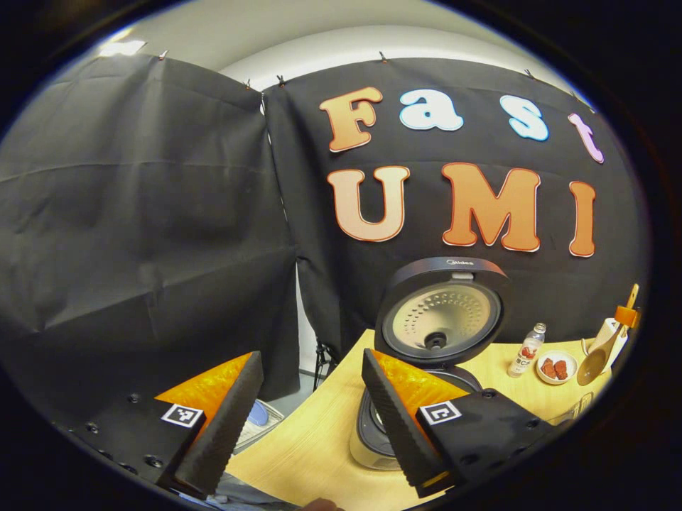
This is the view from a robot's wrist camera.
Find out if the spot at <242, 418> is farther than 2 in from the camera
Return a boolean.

True

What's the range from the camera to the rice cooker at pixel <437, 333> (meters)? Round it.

0.37 m.

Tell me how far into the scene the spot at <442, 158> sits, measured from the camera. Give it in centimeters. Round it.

68 cm.

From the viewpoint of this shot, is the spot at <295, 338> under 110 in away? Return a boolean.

True

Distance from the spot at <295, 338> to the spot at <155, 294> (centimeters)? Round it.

92 cm.

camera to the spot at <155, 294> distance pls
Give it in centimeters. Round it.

41 cm.

